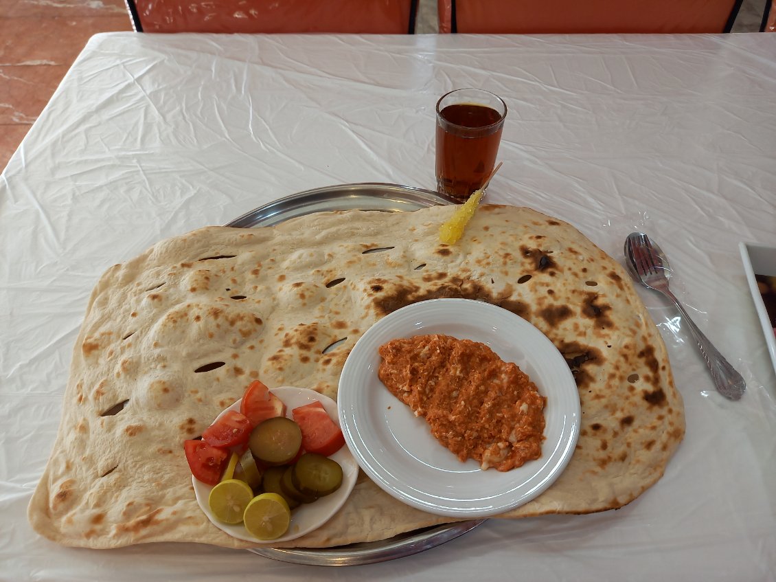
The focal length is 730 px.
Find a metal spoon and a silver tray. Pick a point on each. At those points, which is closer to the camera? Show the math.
Metal spoon: pixel (657, 280), depth ≈ 62.4 cm
Silver tray: pixel (386, 205), depth ≈ 68.9 cm
Compare the depths: 62.4 < 68.9
Answer: metal spoon
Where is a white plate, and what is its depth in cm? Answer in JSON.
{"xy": [411, 436], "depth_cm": 52.3}
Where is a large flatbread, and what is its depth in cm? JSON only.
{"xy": [290, 336], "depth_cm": 56.7}
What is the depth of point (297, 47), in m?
0.87
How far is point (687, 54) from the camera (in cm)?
84.6
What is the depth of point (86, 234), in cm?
68.7
